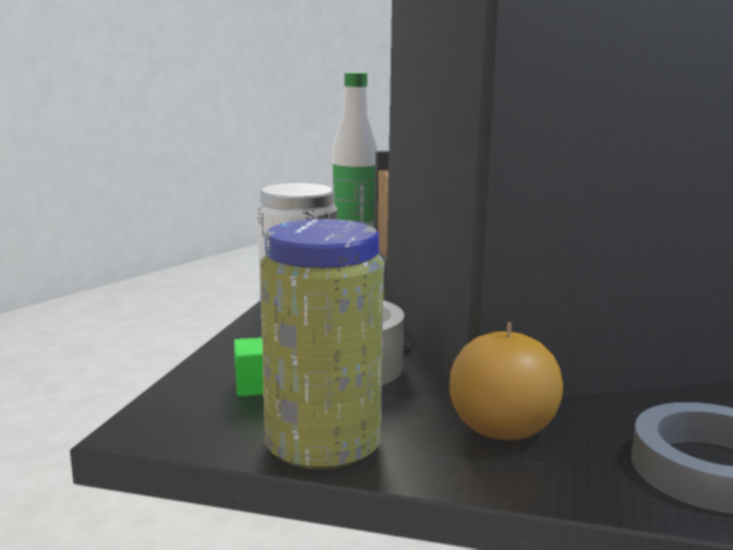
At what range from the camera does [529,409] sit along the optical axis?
52.2 cm

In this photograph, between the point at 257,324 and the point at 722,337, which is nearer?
the point at 722,337

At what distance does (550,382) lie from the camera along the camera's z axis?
1.733 feet

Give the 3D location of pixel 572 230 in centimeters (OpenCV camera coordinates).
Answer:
(15.4, -3.3, 58.6)

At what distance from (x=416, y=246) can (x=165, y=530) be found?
1202mm

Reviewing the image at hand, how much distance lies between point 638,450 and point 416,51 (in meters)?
0.38

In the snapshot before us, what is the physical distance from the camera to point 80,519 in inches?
67.20

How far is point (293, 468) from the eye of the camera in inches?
20.35

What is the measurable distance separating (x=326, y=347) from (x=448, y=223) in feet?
0.61

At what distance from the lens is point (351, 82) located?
39.49 inches

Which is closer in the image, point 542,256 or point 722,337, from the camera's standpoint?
point 542,256

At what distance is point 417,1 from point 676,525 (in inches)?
18.20

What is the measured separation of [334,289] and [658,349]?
0.30 m

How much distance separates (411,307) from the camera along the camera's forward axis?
0.75 m

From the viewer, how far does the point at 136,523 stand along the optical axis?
1.70 meters

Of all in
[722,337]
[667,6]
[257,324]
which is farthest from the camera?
[257,324]

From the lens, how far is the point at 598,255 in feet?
1.96

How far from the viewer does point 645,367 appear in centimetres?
63.5

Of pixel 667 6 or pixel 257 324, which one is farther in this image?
pixel 257 324

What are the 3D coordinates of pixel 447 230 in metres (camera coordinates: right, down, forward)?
(0.065, -0.035, 0.629)

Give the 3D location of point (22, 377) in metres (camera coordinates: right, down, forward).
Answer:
(-1.051, 0.311, 2.424)

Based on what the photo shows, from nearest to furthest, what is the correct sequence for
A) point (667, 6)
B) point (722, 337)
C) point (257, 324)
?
point (667, 6)
point (722, 337)
point (257, 324)

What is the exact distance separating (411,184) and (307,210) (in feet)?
0.38
